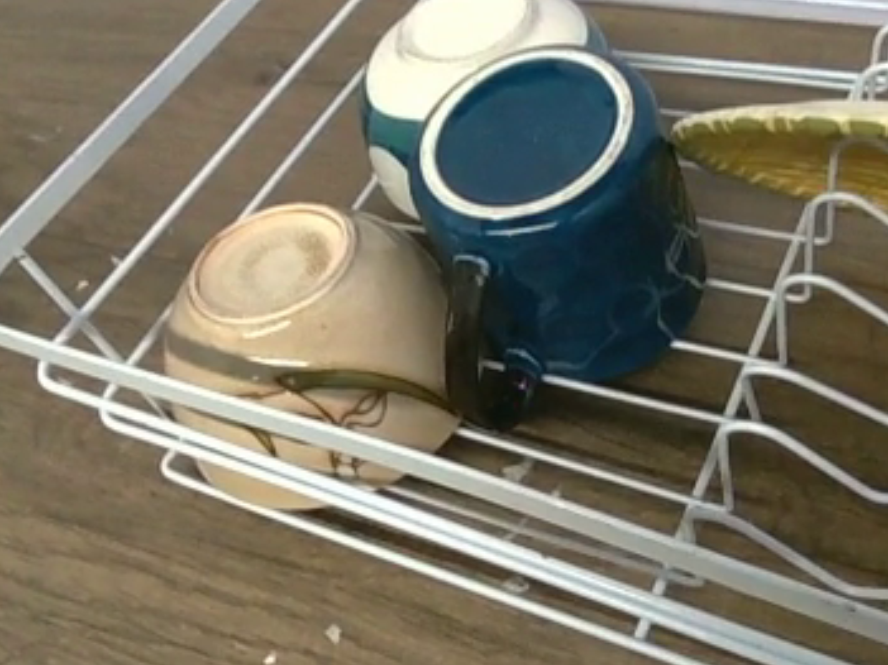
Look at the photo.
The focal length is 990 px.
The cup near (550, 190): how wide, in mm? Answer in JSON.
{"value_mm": 87}
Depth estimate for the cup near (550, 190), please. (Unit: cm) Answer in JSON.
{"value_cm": 29.8}
